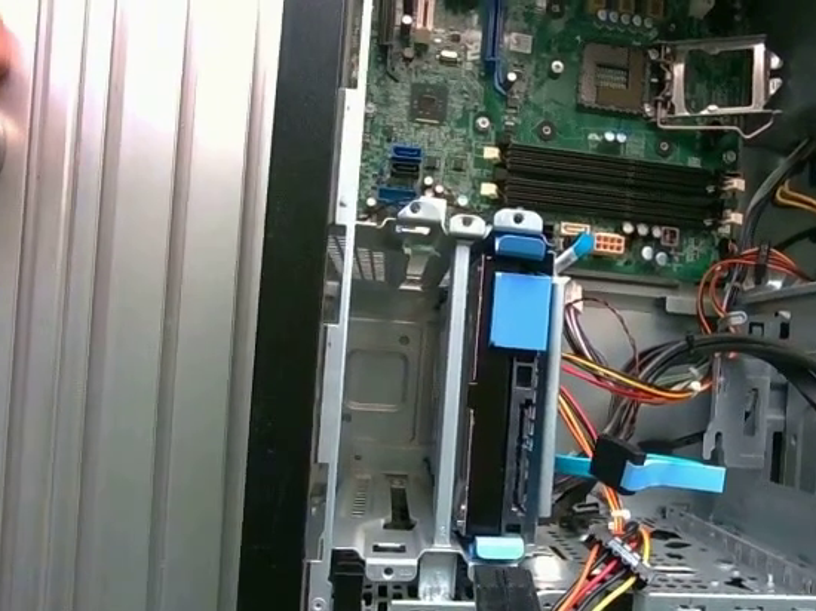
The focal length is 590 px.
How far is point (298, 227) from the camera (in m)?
0.179
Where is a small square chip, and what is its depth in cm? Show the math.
Location: (428, 97)
Edge pixels: (427, 121), (430, 84)
Size in the image = sqrt((430 - 427)^2 + (121 - 84)^2) = 37 px
Real size: about 2.2 cm
Depth = focal length * real size / size in the image = 590 * 2.2 / 37 = 35.1 cm
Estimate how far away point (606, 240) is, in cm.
34.7
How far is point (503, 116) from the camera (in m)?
0.348
